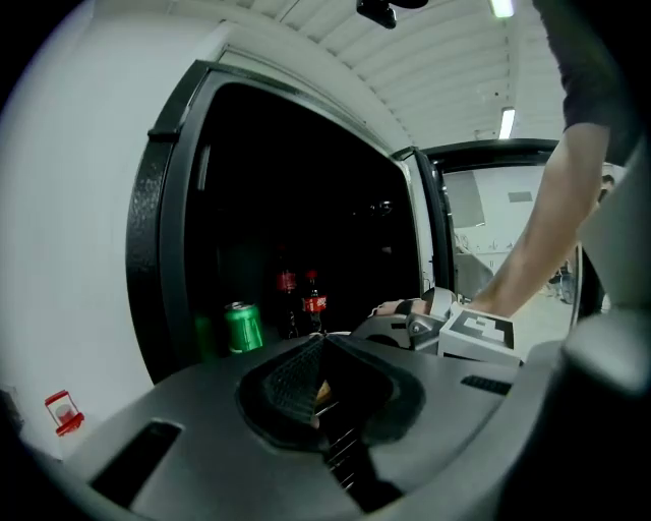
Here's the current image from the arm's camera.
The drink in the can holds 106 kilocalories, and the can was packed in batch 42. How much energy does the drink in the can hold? The drink in the can holds 106 kilocalories.
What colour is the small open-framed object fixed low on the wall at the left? Red
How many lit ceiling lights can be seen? Two
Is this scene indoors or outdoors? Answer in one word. Indoors
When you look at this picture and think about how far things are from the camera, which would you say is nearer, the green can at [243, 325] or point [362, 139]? point [362, 139]
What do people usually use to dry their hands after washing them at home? A towel
